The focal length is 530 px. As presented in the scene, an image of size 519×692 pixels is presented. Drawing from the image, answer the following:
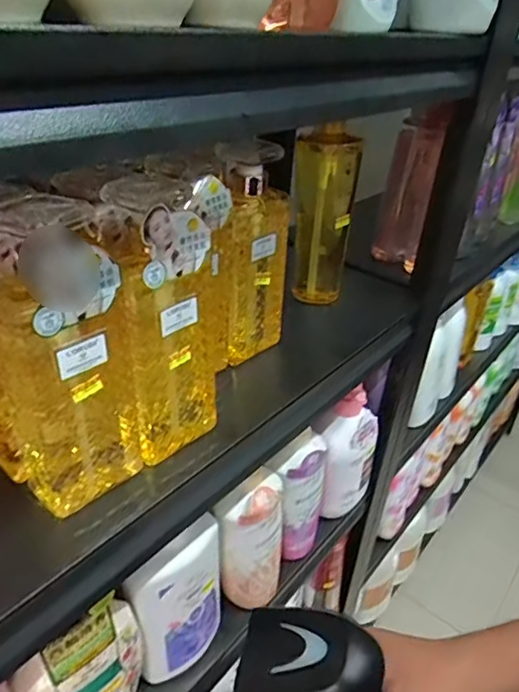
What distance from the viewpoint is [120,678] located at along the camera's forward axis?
1.716 ft

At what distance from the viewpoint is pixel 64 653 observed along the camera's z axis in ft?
1.469

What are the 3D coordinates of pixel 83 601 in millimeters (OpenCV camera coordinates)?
(-125, 182, 379)

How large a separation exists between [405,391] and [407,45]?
588mm

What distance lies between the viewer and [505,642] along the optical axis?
16.19 inches

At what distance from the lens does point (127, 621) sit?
0.510 metres

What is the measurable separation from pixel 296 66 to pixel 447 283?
0.533 m

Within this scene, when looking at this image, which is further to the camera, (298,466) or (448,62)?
(298,466)

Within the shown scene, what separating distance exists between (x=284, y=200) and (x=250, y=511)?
338mm

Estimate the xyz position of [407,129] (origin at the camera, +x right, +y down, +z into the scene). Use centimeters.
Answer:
(20.6, -30.0, 73.7)

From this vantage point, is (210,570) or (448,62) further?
(210,570)

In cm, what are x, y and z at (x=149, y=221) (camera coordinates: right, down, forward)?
(-7.0, -8.0, 33.9)

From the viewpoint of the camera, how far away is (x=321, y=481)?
2.374ft

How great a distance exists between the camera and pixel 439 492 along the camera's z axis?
1757 millimetres

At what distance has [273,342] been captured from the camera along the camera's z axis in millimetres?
593

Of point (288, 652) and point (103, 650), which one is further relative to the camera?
point (103, 650)

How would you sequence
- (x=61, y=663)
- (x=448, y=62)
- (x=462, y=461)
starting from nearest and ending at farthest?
1. (x=61, y=663)
2. (x=448, y=62)
3. (x=462, y=461)

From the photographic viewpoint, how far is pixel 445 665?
15.76 inches

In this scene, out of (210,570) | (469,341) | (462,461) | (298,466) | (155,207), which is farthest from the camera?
(462,461)

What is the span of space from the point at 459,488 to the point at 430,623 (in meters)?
0.518

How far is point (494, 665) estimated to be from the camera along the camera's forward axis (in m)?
0.399

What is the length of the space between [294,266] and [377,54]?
0.321 meters

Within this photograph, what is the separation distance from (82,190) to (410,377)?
0.660 metres
